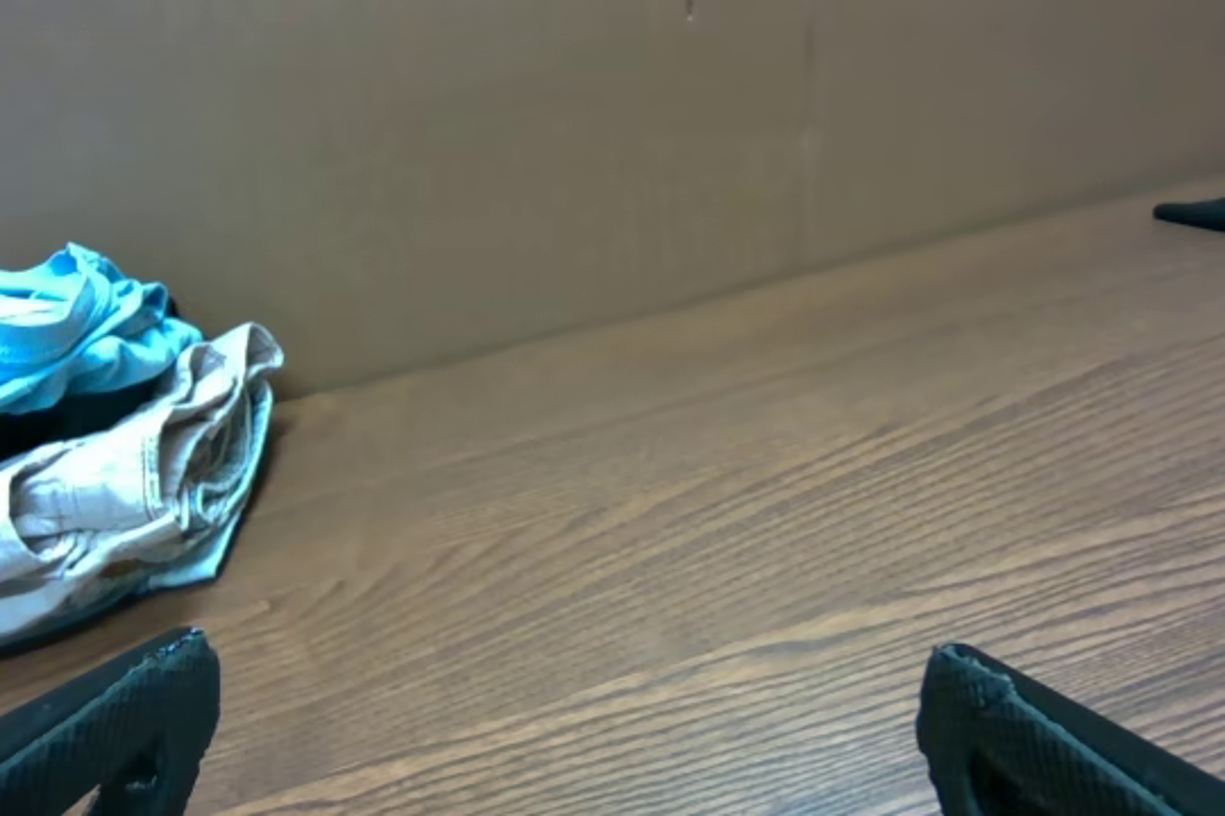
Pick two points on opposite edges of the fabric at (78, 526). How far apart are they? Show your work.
Actual size: about 8.2 cm
Edges: (33, 452), (118, 591)
Size in the image = sqrt((118 - 33)^2 + (591 - 452)^2) = 163 px
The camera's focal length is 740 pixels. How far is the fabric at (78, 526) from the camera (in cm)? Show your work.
Distance from the camera = focal length * actual size / size in the image = 740 * 8.2 / 163 = 37.2 cm
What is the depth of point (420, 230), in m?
0.562
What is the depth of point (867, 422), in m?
0.446
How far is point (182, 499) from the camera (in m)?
0.382
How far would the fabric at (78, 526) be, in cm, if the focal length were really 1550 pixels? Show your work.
Distance from the camera = focal length * actual size / size in the image = 1550 * 8.2 / 163 = 78.0 cm
